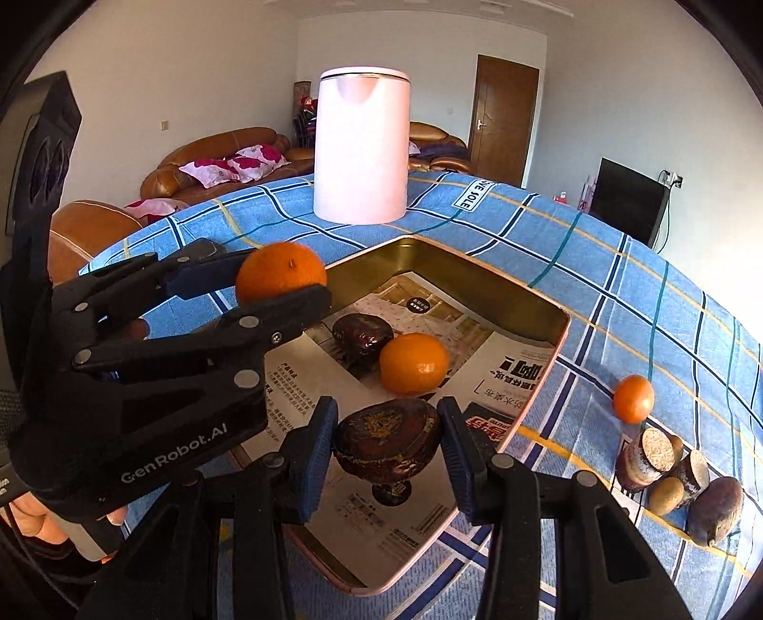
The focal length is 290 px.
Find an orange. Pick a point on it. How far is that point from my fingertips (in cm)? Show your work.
Where the fingertips would meet: at (387, 409), depth ≈ 12.9 cm
Orange: at (414, 362), depth ≈ 15.6 cm
Ahead = object depth - fingertip depth = 15.6 - 12.9 = 2.7 cm
Right of the fingertips ≈ 1.5 cm
Down from the fingertips ≈ -1.8 cm
Distance = √(ahead² + right² + down²) = √(2.7² + 1.5² + (-1.8)²) = 3.6 cm
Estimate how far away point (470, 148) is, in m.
3.49
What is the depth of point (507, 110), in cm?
300.1
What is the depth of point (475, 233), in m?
0.36
